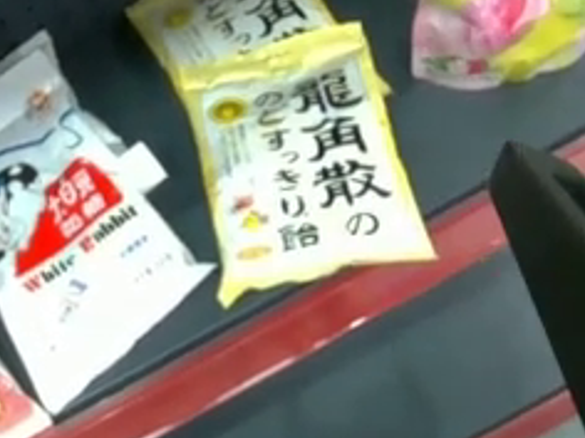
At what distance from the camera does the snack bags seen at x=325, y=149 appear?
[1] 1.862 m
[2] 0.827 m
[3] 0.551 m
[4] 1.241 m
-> [3] 0.551 m
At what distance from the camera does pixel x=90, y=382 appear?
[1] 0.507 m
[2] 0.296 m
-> [1] 0.507 m
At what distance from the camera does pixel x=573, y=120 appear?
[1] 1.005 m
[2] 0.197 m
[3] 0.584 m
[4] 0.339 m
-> [3] 0.584 m
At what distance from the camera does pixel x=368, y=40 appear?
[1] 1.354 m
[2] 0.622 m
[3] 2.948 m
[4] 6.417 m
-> [2] 0.622 m
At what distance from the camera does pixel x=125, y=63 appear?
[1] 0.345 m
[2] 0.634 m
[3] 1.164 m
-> [2] 0.634 m
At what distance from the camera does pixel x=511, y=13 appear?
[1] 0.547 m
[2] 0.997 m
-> [1] 0.547 m
